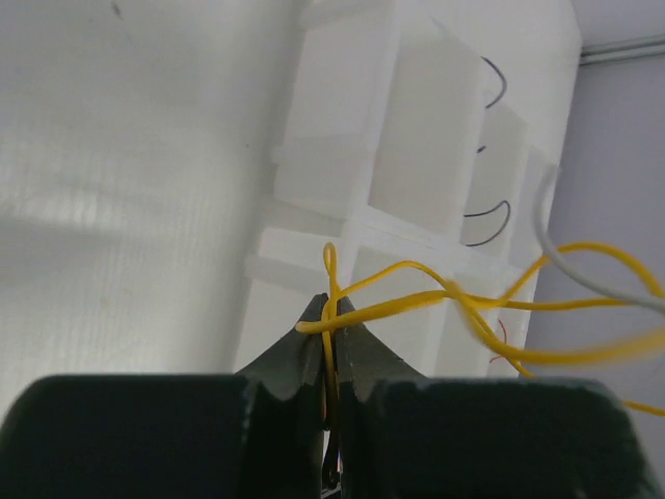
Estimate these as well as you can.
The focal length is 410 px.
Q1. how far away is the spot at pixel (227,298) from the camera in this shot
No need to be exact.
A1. 25 centimetres

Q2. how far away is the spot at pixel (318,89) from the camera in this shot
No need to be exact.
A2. 24 centimetres

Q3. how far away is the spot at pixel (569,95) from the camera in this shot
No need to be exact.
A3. 78 centimetres

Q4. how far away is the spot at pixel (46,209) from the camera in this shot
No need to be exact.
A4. 17 centimetres

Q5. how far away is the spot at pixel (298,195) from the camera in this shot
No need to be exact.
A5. 24 centimetres

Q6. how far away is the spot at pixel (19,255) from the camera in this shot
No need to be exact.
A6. 17 centimetres

